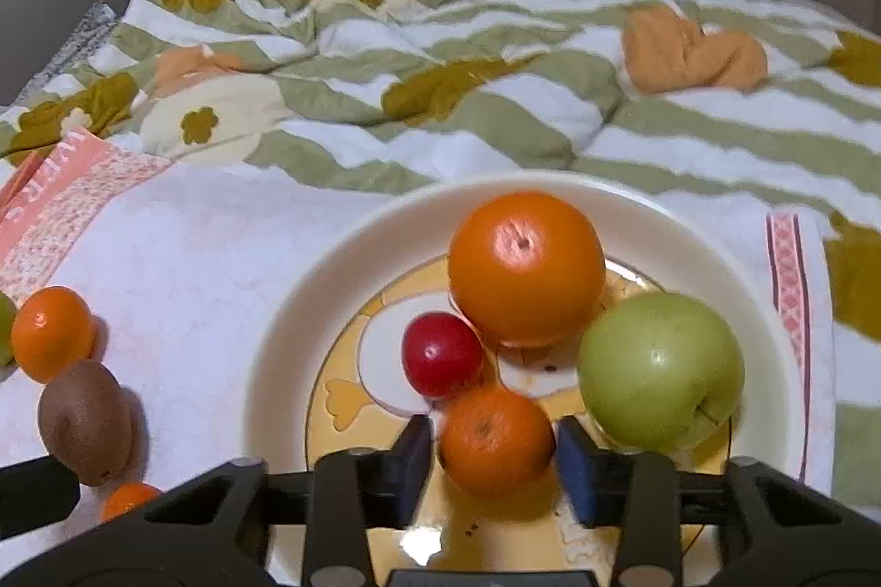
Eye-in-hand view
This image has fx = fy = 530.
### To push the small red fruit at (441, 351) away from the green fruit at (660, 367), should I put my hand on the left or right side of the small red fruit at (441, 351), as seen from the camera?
right

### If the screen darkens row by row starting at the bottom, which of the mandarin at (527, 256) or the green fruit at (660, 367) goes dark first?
the green fruit

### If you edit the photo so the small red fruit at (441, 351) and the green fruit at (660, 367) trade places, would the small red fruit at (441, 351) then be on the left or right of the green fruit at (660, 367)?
right

